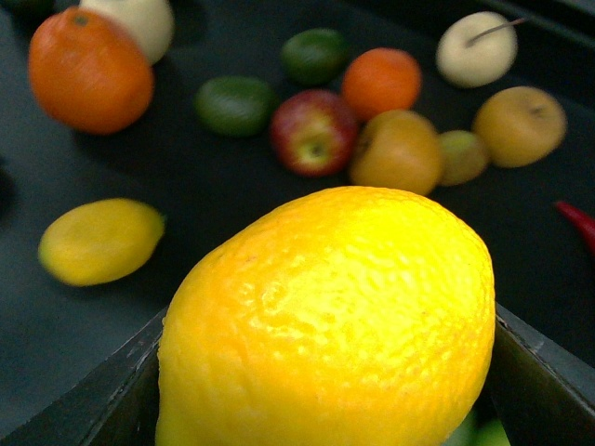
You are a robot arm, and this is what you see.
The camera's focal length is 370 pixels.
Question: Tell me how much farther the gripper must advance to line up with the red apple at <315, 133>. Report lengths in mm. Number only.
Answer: 241

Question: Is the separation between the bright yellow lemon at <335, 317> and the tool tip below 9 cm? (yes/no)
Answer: yes

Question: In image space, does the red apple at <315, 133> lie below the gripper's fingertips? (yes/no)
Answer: no

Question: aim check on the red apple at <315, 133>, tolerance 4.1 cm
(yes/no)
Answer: yes

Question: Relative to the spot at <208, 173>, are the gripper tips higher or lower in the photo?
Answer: lower

